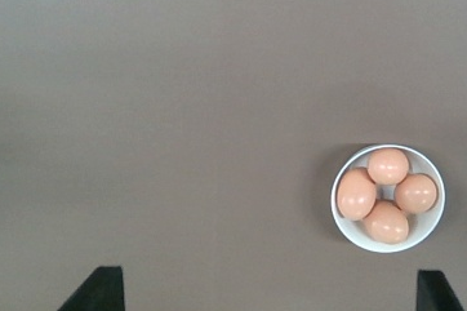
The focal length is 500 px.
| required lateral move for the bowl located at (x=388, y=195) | right |
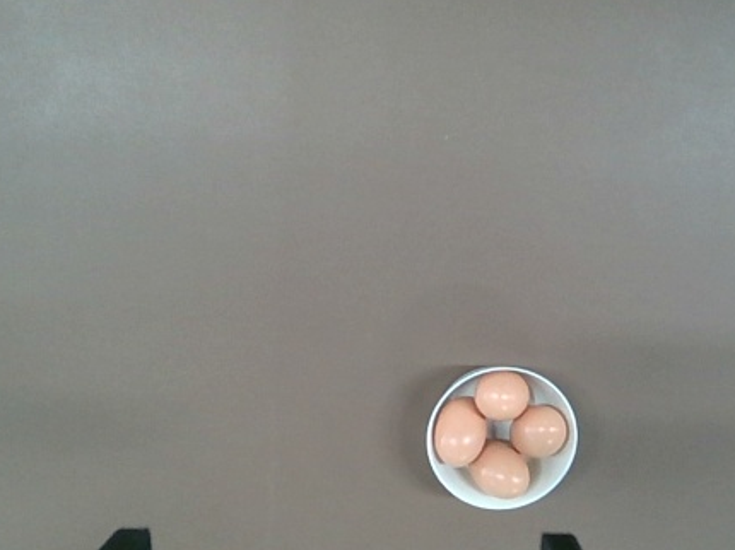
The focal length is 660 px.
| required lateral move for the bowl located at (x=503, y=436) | right |
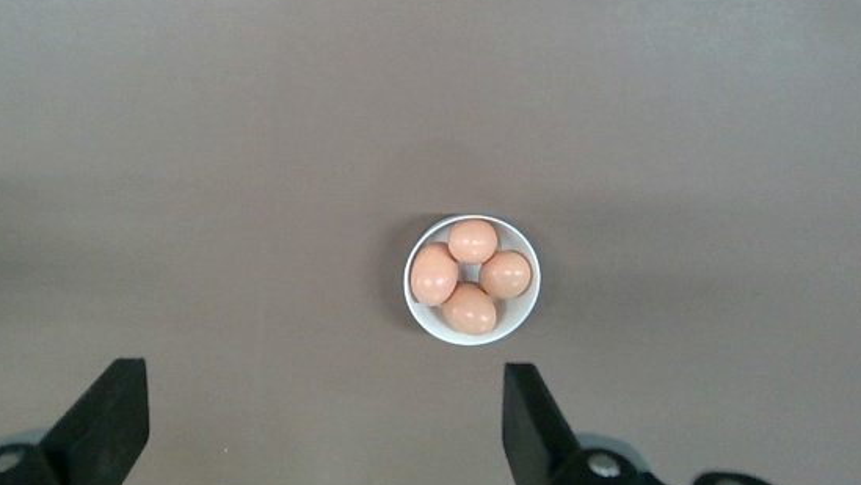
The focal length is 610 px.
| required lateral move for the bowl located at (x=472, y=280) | right |
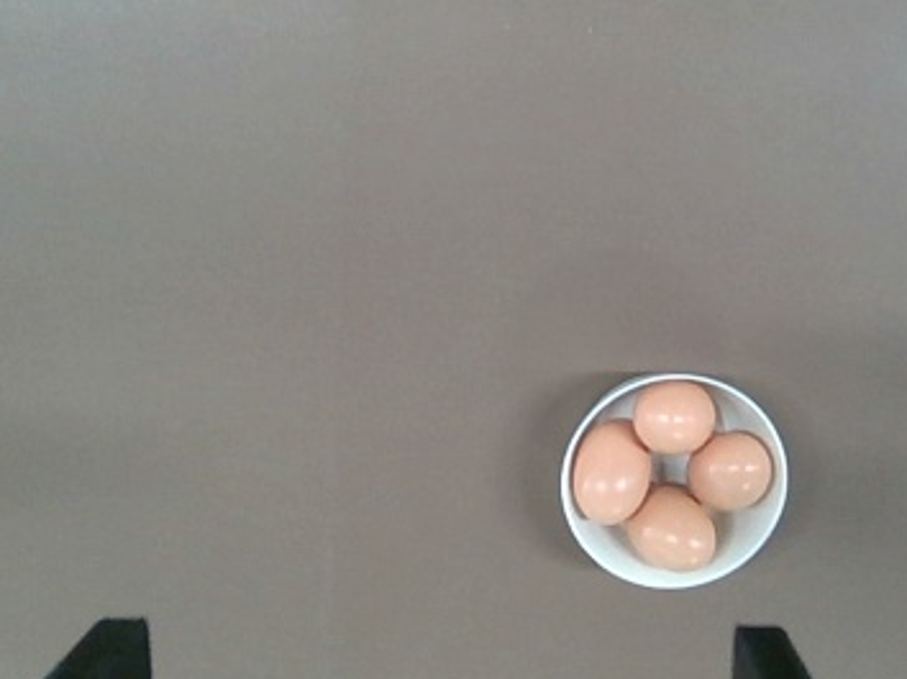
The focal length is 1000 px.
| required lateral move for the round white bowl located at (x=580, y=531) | right |
